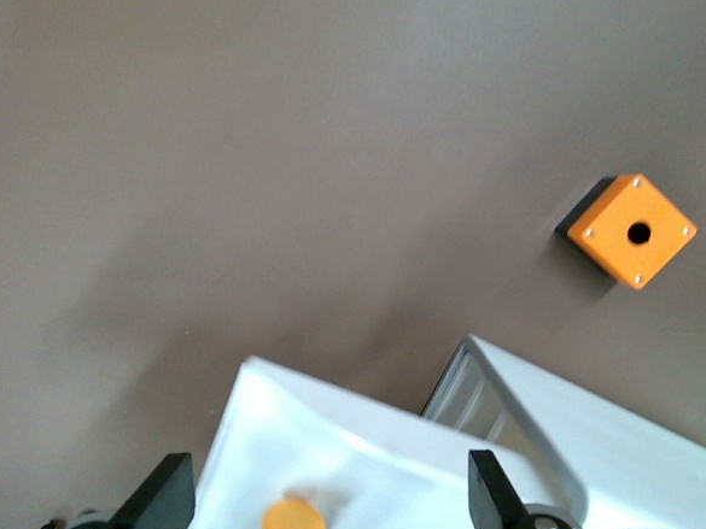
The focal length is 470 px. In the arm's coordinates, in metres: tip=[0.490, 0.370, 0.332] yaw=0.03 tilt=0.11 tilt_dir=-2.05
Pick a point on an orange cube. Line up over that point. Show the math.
Orange cube: at (632, 231)
Spot straight below the gripper: (364, 279)
Error right in the image ≈ 0.246 m
Error up in the image ≈ 0.052 m
Image right, in the arm's axes = (cos(yaw), sin(yaw)) = (cos(0.03), sin(0.03)) = (1.000, 0.030)
Image up, in the arm's axes = (-sin(yaw), cos(yaw)) = (-0.030, 1.000)
Move = error right * image right + error up * image up = 0.246 * (1.000, 0.030) + 0.052 * (-0.030, 1.000) = (0.244, 0.059) m
Target = tip + move = (0.490, 0.370) + (0.244, 0.059) = (0.734, 0.429) m
Distance to move = sqrt(0.244^2 + 0.059^2) = 0.251 m
Lined up before moving (within 0.02 m)? 0.251 >= 0.02, so no
